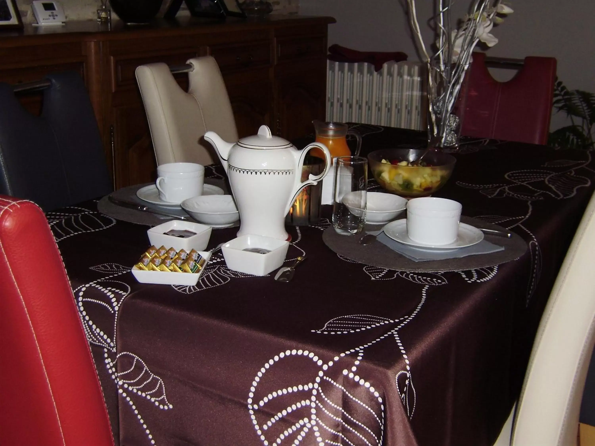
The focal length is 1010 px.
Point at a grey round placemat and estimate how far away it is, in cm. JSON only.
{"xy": [406, 264], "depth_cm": 179.9}
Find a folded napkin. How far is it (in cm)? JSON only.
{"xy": [436, 253], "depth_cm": 184.3}
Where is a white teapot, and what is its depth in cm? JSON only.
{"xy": [264, 179], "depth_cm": 186.8}
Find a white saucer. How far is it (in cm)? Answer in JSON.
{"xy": [461, 239], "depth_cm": 189.0}
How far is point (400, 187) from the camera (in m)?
2.214
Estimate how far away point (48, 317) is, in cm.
137.2
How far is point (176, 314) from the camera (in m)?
1.619
